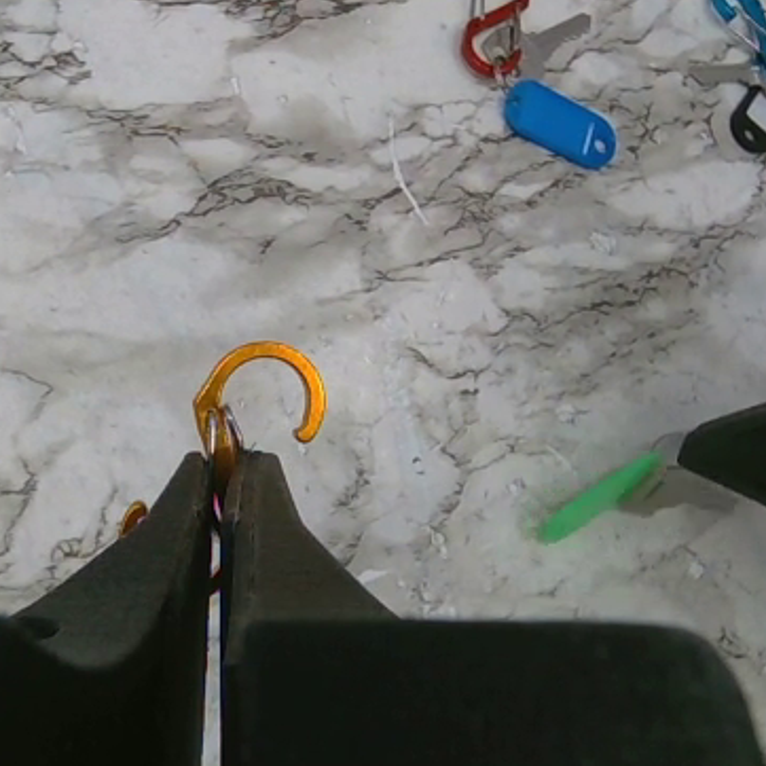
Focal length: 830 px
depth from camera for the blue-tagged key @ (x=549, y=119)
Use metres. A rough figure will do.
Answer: About 0.31 m from the camera.
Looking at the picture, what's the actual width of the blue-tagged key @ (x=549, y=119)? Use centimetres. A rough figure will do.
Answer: Looks like 2 cm.
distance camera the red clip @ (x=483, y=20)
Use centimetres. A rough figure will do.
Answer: Approximately 31 cm.
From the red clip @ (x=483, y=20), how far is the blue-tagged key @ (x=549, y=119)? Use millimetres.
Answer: About 44 mm.
